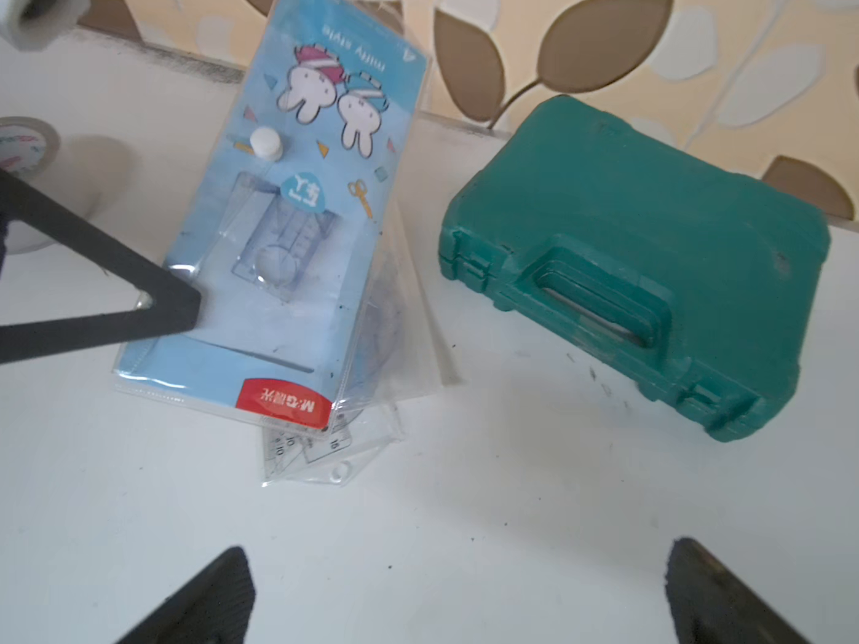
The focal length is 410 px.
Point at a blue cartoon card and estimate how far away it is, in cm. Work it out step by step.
Pixel: (276, 243)
Opposite edges: (218, 404), (384, 25)
Size in pixels = sqrt((384 - 218)**2 + (404 - 25)**2) = 414 px
True size ~ 20.4 cm
Depth = focal length * true size / size in pixels = 410 * 20.4 / 414 = 20.2 cm
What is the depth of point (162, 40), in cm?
46.0
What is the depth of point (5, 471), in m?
0.246
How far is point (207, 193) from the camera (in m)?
0.189
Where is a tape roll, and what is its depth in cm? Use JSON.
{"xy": [18, 142], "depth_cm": 35.7}
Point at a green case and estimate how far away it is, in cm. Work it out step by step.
Pixel: (649, 253)
Opposite edges: (492, 159), (801, 345)
Size in pixels = sqrt((801 - 492)**2 + (345 - 159)**2) = 361 px
True size ~ 23.2 cm
Depth = focal length * true size / size in pixels = 410 * 23.2 / 361 = 26.3 cm
